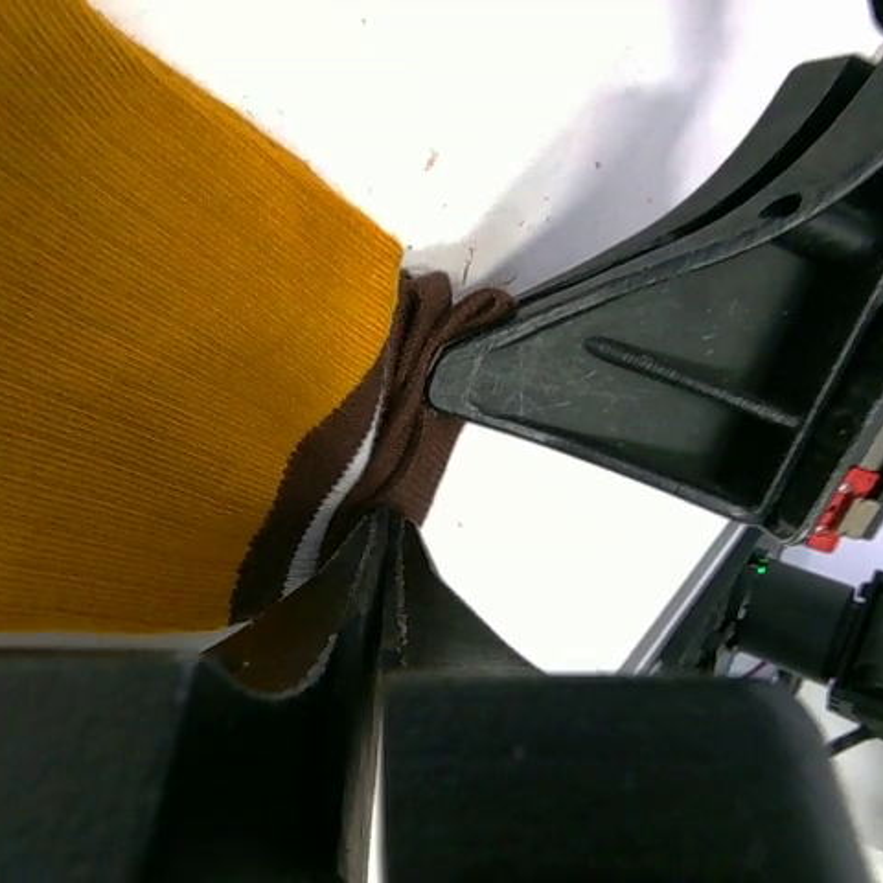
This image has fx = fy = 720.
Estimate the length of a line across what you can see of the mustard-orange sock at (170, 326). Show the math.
Physical span ≈ 9.4 cm
Opposite edges: (170, 68), (170, 633)
Span in the image = 633 - 68 = 565 px
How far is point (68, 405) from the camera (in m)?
0.106
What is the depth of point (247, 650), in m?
0.079
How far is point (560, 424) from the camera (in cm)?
15.7
